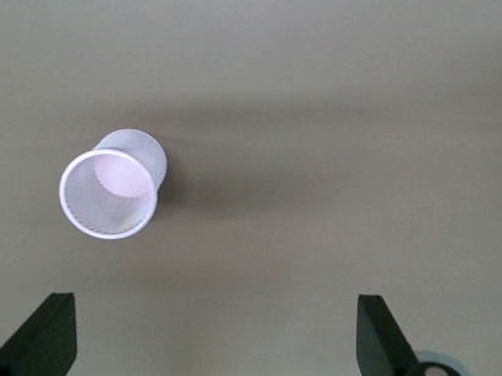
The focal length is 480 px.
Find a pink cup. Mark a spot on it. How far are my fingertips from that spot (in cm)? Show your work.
Where the fingertips would meet: at (218, 305), depth ≈ 16.4 cm
Pink cup: at (107, 194), depth ≈ 54.3 cm
Forward = object depth - fingertip depth = 54.3 - 16.4 = 37.9 cm
Right of the fingertips ≈ -14.9 cm
Down from the fingertips ≈ 1.6 cm
Total distance = sqrt(forward^2 + right^2 + down^2) = sqrt(37.9^2 + (-14.9)^2 + 1.6^2) = 40.8 cm
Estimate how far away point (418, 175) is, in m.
0.555
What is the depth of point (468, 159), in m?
0.552
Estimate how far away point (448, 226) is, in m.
0.571
